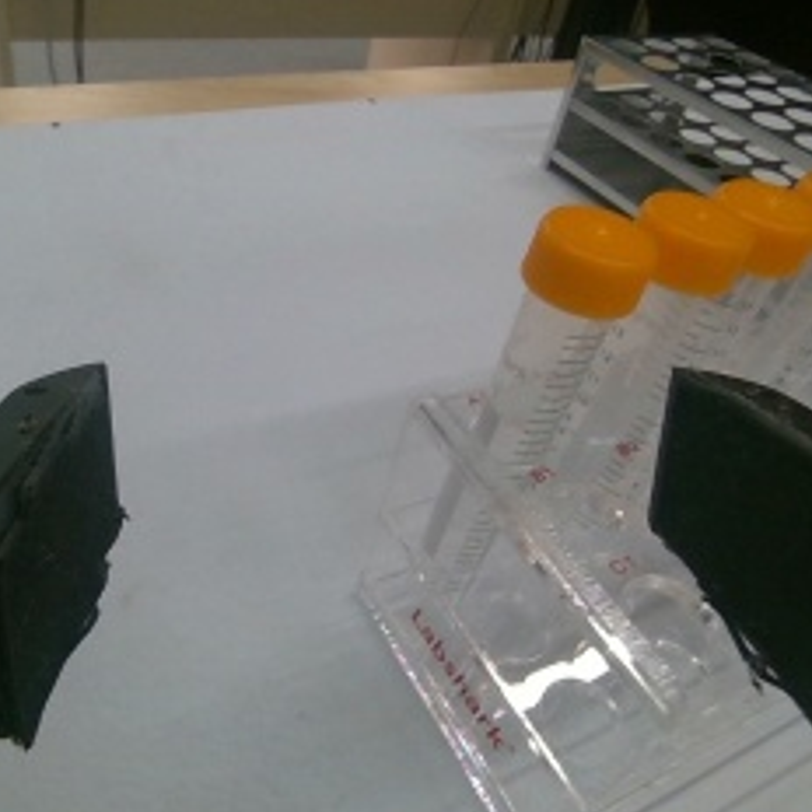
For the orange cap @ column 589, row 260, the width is 2.0 cm.
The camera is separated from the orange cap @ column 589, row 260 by 12.4 cm.
